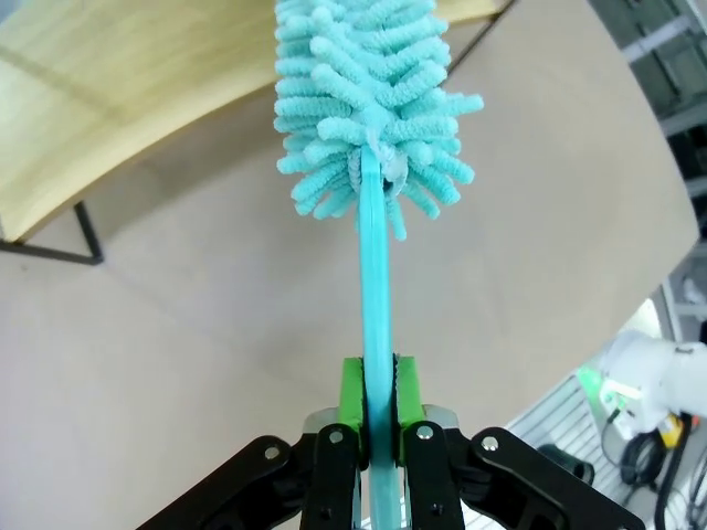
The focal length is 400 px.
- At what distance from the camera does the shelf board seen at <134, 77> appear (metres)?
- approximately 0.207 metres
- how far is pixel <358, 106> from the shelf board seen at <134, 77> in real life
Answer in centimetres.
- approximately 18.2 centimetres
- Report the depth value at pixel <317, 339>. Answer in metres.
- approximately 0.386 metres
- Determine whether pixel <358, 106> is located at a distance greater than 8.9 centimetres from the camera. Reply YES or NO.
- YES
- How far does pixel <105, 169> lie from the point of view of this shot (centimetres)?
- approximately 20.2 centimetres
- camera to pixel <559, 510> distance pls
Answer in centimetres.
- approximately 7.0 centimetres
